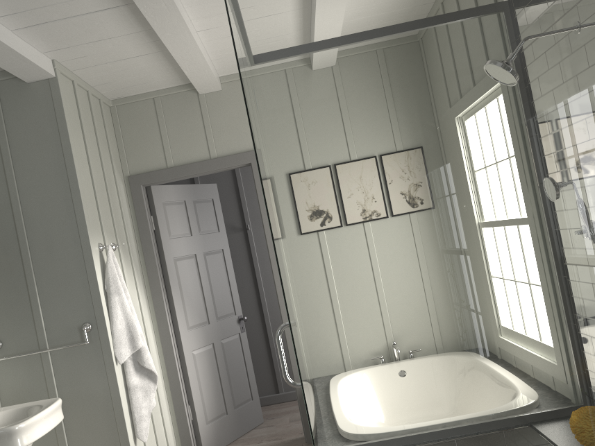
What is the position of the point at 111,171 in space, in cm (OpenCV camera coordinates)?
(-130, -36, 426)

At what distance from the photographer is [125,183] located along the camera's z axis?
454 cm

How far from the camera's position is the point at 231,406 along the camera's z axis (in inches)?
193

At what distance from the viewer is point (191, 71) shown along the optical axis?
3.98 m

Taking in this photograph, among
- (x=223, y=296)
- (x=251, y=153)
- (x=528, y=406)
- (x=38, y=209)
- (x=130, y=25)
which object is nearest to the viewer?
(x=528, y=406)

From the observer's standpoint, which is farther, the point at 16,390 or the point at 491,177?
the point at 16,390

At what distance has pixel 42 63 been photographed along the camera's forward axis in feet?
11.1

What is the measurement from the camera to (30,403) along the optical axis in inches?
126

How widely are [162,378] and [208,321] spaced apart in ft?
1.98

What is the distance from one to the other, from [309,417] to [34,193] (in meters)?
2.55

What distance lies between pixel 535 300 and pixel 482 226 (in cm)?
24

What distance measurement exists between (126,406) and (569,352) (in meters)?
2.67

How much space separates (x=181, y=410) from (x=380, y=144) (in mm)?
3420

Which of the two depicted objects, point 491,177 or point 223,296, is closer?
point 491,177

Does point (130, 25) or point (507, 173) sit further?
point (130, 25)

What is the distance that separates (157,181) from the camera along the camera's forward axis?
452 cm

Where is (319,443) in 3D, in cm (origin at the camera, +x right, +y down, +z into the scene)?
(6, 59, 163)

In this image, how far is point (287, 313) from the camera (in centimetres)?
164

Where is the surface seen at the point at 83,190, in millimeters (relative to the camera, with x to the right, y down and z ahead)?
(-1272, -195, 3607)

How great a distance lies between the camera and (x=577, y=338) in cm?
163

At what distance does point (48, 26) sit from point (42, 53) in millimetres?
375

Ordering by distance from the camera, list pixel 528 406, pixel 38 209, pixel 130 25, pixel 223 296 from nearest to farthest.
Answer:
pixel 528 406
pixel 130 25
pixel 38 209
pixel 223 296

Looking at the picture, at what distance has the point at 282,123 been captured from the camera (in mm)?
1653
